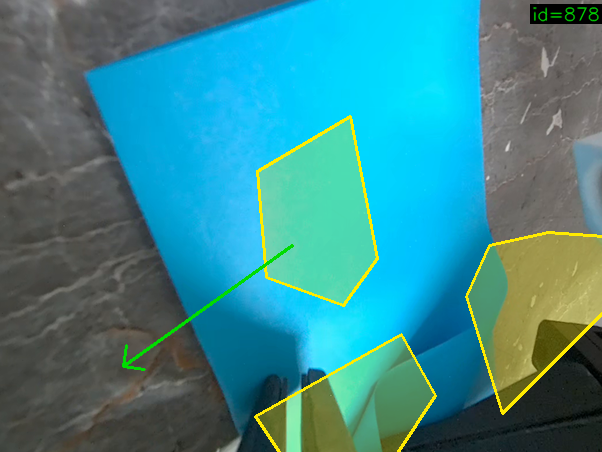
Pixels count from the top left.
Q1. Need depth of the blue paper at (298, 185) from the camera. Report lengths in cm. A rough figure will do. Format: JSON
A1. {"answer_cm": 8}

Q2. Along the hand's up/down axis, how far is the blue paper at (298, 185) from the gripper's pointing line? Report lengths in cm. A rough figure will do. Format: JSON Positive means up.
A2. {"up_cm": 5}

